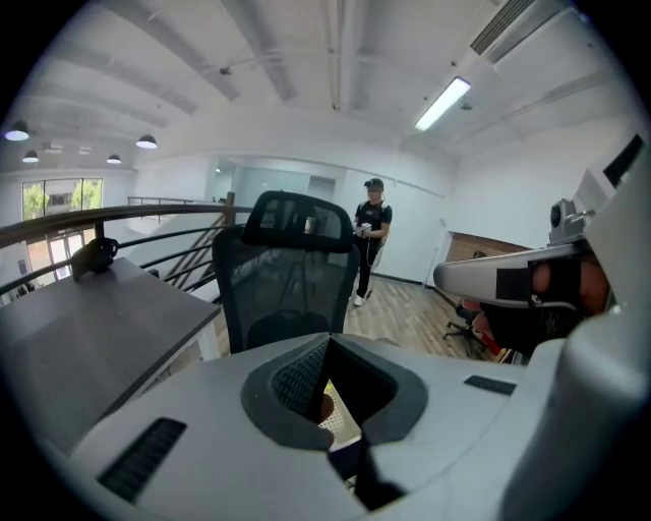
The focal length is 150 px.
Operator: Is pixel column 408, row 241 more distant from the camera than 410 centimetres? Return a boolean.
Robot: False
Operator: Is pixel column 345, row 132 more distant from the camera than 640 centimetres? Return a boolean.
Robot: False
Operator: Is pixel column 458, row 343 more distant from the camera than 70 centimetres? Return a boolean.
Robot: True
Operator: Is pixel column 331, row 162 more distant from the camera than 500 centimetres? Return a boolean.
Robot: False
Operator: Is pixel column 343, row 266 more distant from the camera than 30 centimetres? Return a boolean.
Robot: True
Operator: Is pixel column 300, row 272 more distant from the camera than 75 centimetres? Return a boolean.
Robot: False
